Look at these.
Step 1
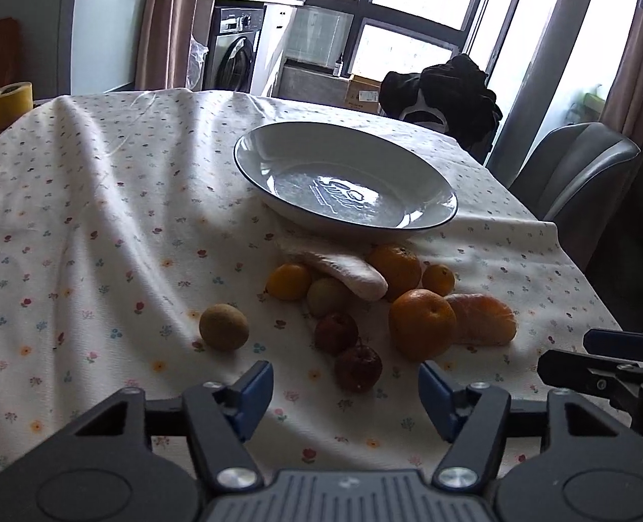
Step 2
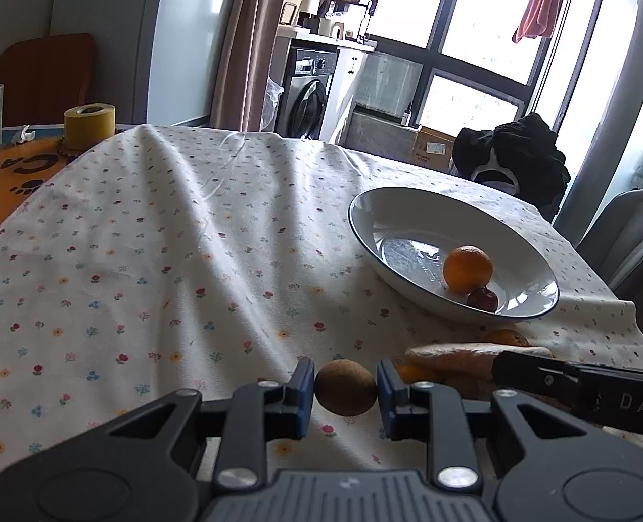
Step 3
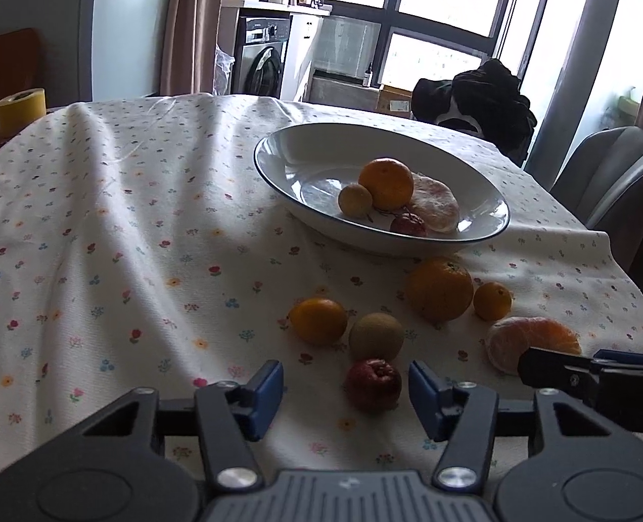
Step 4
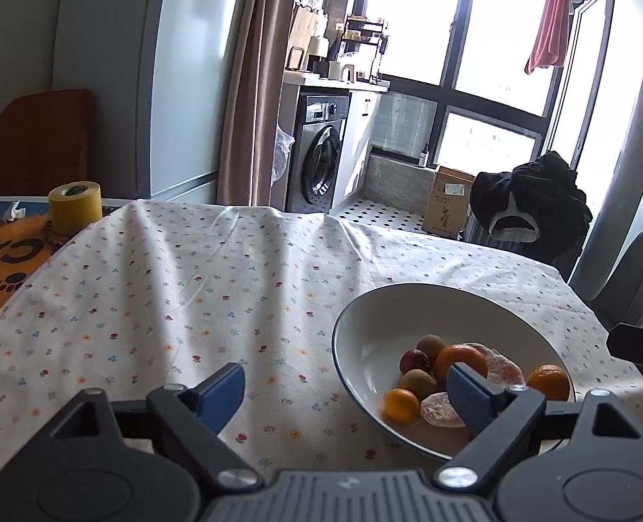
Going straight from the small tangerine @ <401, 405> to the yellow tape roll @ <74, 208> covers 457 mm.
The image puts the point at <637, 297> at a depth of 888 mm.
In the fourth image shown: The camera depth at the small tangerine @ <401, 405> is 240 mm.
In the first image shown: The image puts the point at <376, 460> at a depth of 164 mm.
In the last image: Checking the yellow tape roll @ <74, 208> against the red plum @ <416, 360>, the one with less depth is the red plum.
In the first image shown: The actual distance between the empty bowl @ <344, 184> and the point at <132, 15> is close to 1092 mm.
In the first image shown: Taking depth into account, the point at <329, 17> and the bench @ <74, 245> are 2975 mm apart.
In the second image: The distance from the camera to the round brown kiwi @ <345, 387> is 127 mm.
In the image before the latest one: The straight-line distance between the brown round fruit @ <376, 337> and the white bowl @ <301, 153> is 207 mm.
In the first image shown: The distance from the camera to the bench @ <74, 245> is 224 mm.
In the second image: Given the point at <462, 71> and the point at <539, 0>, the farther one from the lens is the point at <462, 71>.
